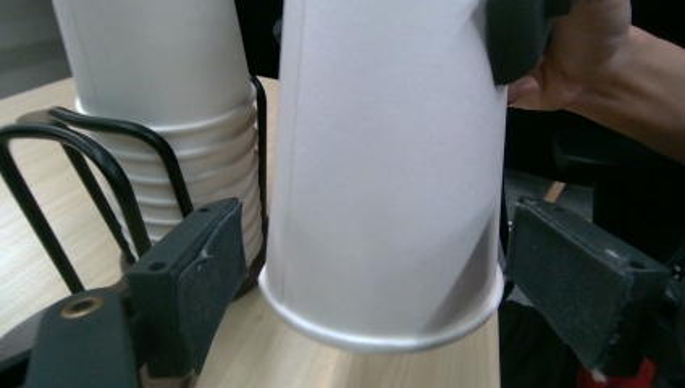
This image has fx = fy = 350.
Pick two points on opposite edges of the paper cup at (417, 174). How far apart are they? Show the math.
Real span ~ 6.3 cm
Edges: (276, 171), (502, 177)
Span in the image = sqrt((502 - 276)**2 + (177 - 171)**2) = 226 px
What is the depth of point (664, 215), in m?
0.345
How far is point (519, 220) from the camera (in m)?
0.091
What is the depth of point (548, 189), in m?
1.529
